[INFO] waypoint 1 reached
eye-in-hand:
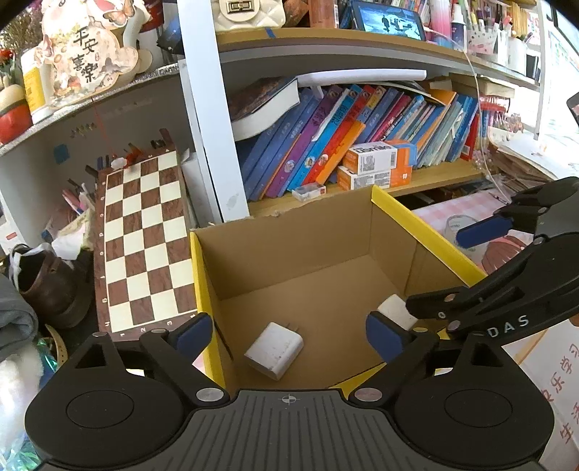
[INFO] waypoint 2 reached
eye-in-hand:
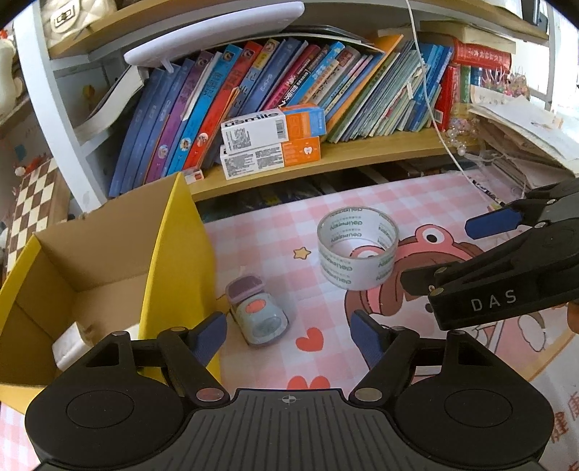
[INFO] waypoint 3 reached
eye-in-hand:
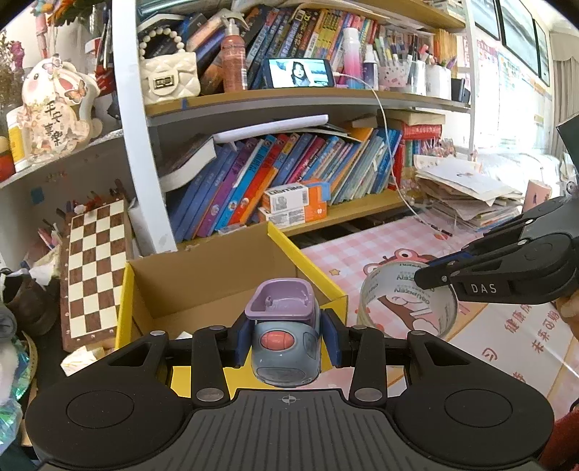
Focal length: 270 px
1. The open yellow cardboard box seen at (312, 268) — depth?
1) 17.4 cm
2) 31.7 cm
2
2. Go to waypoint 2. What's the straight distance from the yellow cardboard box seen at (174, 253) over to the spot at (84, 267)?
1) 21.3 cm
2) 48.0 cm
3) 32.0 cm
1
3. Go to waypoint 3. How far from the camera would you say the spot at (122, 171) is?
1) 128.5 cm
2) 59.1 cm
2
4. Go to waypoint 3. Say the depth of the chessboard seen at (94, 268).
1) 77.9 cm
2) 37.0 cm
2
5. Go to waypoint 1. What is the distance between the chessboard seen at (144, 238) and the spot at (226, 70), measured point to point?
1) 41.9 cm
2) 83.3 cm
1
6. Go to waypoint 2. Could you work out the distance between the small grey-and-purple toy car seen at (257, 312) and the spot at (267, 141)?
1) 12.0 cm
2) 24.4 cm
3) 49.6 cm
2
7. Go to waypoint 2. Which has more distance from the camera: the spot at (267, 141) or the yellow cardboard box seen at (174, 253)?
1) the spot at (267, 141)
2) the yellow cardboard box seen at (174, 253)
1
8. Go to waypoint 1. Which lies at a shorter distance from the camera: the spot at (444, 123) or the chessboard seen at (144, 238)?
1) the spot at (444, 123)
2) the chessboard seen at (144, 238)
2
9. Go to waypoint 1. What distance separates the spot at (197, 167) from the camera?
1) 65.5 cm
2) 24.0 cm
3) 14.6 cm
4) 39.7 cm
4
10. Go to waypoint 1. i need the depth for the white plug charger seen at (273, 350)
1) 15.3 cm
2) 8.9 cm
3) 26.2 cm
3
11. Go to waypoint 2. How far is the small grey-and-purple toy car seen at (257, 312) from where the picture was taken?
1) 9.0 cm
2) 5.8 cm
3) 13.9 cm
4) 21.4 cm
4
